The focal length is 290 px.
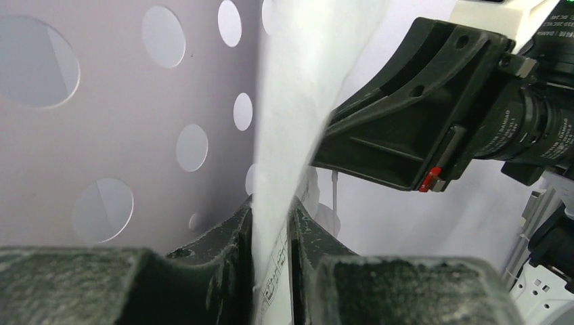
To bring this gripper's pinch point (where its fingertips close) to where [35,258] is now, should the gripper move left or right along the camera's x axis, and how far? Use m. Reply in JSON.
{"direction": "left", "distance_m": 0.023}

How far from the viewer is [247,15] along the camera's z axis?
14.0 centimetres

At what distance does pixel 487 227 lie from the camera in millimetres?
677

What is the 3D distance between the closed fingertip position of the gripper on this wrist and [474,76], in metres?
0.126

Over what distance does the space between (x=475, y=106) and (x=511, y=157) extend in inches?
2.86

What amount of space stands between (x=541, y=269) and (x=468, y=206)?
0.827 feet

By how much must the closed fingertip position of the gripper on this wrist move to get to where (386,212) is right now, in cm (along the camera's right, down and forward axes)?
(23.7, 9.3, 52.5)

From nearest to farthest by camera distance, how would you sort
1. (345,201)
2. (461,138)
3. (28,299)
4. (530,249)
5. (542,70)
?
1. (28,299)
2. (461,138)
3. (542,70)
4. (530,249)
5. (345,201)

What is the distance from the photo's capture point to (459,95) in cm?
16.1

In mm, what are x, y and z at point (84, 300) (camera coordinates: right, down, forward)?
(-22, 15, 31)

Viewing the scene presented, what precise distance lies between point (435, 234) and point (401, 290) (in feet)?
2.499

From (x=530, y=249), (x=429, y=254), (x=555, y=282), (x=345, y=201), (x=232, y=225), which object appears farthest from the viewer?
(x=429, y=254)

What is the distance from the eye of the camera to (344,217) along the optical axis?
0.683 metres

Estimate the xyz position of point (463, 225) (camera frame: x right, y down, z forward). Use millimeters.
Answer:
(414, 143, 677)

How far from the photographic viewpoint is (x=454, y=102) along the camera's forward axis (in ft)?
0.536

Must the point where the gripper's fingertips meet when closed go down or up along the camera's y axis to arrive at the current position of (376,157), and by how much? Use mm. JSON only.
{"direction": "up", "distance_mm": 22}

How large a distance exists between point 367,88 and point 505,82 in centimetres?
7.5

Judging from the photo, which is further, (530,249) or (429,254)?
(429,254)

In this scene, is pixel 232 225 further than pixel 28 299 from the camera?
Yes

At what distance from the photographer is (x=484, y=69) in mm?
155

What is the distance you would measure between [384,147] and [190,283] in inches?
6.26

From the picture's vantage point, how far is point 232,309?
3.02 inches

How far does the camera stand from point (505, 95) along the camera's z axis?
160 millimetres

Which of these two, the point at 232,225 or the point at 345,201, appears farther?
the point at 345,201

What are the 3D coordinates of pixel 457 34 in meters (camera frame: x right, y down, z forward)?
(0.095, -0.072, 0.160)

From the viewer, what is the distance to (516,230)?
2.249ft

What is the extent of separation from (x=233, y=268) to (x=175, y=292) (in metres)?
0.034
